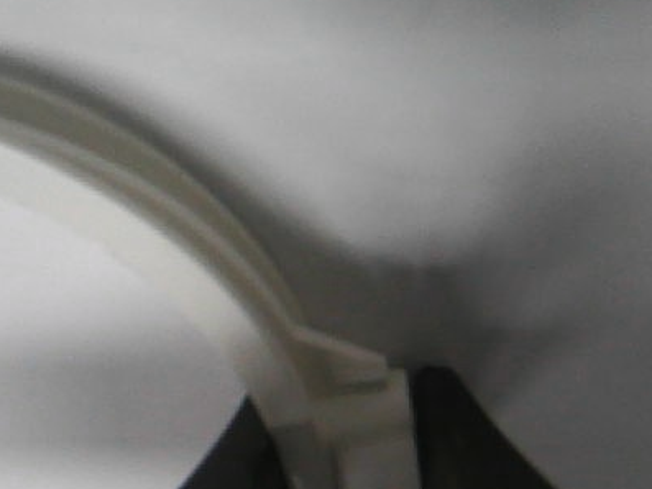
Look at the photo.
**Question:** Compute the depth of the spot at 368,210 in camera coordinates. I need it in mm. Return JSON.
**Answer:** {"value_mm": 107}

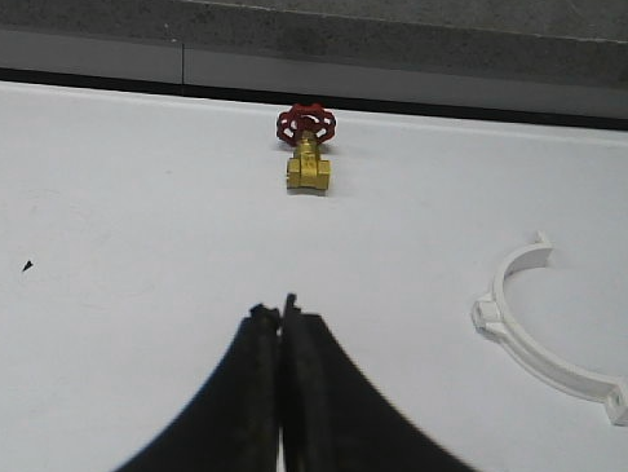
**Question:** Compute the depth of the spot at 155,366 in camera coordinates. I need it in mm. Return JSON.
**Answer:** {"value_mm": 385}

